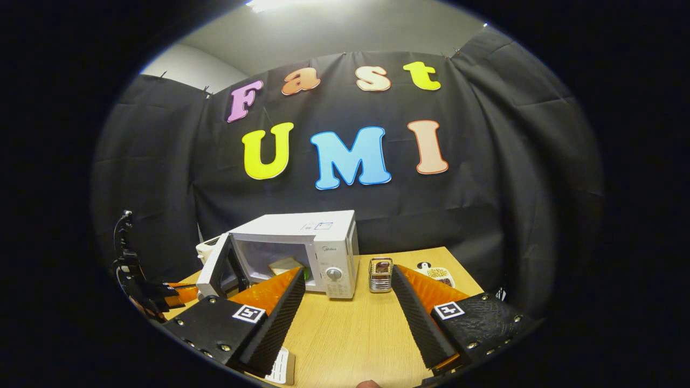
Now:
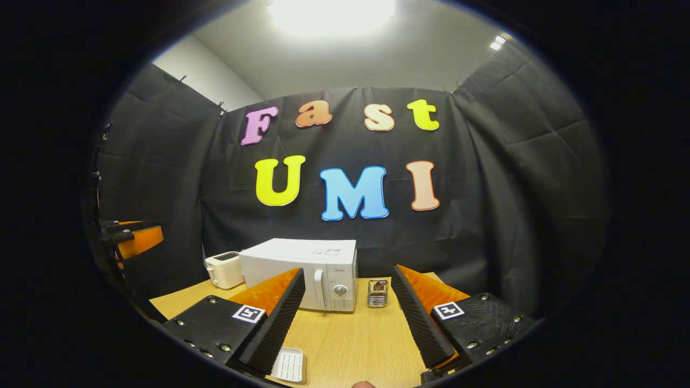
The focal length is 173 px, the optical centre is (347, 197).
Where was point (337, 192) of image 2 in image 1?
[331, 157]
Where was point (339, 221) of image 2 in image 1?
[335, 189]
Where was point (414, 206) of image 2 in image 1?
[419, 169]
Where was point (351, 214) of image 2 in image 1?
[349, 181]
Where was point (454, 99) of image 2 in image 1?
[453, 63]
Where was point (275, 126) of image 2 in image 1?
[260, 99]
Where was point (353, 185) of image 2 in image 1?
[349, 148]
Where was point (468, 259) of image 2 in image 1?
[483, 232]
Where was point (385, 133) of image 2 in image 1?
[381, 94]
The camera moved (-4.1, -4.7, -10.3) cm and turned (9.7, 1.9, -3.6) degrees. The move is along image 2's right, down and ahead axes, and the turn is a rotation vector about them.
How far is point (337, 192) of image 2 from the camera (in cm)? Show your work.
Same point in image 1: (331, 157)
Lens distortion: small
Corrected for the turn = (331, 157) rotated by (-9.7, -1.9, 3.6) degrees = (327, 186)
Disparity in x = 327 - 337 = -10 px
Pixels from centre = 327 - 347 = -20 px
Depth = (focal length * move right - pixels from centre * move ahead) / disparity = (173 * (-4.1) - (-20) * (-10.3)) / (-10) = (-709.3 - 206) / (-10) = -915.3 / (-10) = 91.5 cm
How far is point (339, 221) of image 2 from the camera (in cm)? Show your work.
Same point in image 1: (335, 189)
Lens distortion: small
Corrected for the turn = (335, 189) rotated by (-9.7, -1.9, 3.6) degrees = (329, 217)
Disparity in x = 329 - 339 = -10 px
Pixels from centre = 329 - 347 = -18 px
Depth = (focal length * move right - pixels from centre * move ahead) / disparity = (173 * (-4.1) - (-18) * (-10.3)) / (-10) = (-709.3 - 185.4) / (-10) = -894.7 / (-10) = 89.5 cm
